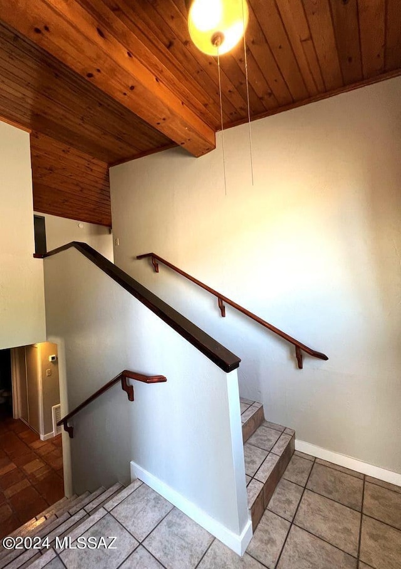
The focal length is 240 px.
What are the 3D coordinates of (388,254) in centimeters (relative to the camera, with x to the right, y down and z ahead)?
(135, -22, 169)

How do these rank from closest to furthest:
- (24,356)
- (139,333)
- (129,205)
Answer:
(139,333)
(129,205)
(24,356)

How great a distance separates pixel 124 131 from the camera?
257 centimetres

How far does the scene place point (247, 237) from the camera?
7.26 ft

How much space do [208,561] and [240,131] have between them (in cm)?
303

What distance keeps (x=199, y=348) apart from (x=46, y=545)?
59.1 inches

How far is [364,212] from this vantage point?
1753mm

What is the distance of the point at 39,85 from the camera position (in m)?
1.92

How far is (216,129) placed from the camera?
2361 mm

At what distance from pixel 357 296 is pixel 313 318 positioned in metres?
0.35

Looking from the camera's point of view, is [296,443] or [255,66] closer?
[255,66]

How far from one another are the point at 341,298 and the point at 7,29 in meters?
2.89

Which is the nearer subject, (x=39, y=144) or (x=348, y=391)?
(x=348, y=391)

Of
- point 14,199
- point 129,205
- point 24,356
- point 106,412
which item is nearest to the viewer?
point 106,412

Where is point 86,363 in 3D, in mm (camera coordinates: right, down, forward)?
(-1059, 738, 2197)

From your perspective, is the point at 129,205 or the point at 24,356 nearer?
the point at 129,205

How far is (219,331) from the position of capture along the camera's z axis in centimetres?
235

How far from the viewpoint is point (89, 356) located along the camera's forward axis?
2141 mm

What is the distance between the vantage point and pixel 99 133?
8.50 feet

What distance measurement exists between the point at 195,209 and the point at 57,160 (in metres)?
1.98

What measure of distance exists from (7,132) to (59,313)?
186cm

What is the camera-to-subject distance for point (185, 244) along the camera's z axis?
102 inches

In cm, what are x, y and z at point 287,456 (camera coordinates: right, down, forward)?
(69, 136, 187)
